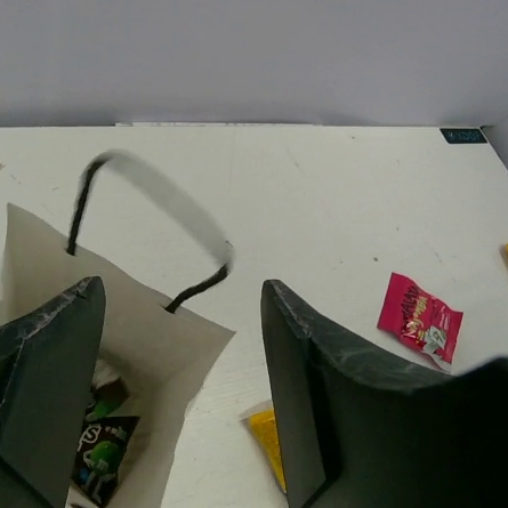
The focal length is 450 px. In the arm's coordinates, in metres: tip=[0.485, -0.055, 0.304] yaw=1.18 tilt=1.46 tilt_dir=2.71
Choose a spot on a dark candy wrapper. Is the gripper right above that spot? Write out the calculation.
Dark candy wrapper: pixel (105, 438)
Where the gripper would land: (80, 428)
Gap right in the image ≈ 0.018 m
Gap up in the image ≈ -0.011 m
Image right, in the arm's axes = (cos(yaw), sin(yaw)) = (cos(1.18), sin(1.18)) = (0.381, 0.925)
Image up, in the arm's axes = (-sin(yaw), cos(yaw)) = (-0.925, 0.381)
Move = gap right × image right + gap up × image up = 0.018 × (0.381, 0.925) + (-0.011) × (-0.925, 0.381) = (0.017, 0.012) m
New position = tip + move = (0.485, -0.055) + (0.017, 0.012) = (0.502, -0.043) m
Length of the move = √(0.017² + 0.012²) = 0.021 m
Lined up (within 0.02 m)? 0.021 ≥ 0.02, so no
